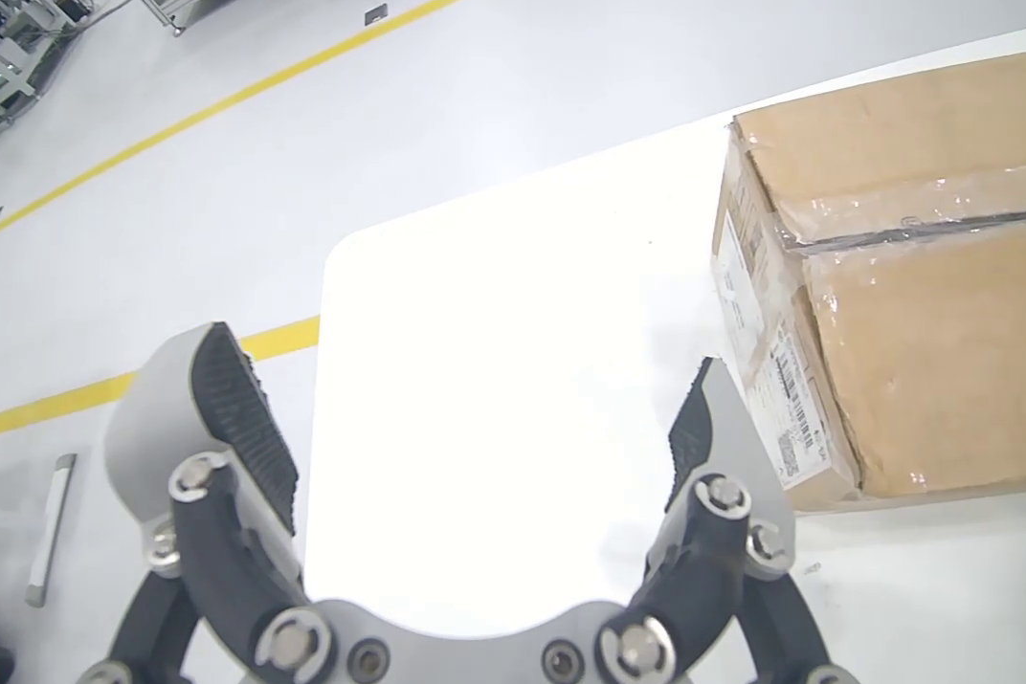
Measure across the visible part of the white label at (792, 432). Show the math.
Physical size: about 8.0 cm
Edges: (767, 353), (807, 479)
Size in the image = sqrt((807 - 767)^2 + (479 - 353)^2) = 132 px
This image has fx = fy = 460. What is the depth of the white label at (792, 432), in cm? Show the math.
Distance = focal length * physical size / size in the image = 460 * 8.0 / 132 = 27.9 cm
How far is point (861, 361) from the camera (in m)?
0.211
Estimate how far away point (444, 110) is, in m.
1.606
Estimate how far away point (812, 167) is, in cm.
26.0
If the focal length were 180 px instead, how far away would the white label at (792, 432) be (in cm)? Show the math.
Distance = focal length * physical size / size in the image = 180 * 8.0 / 132 = 10.9 cm
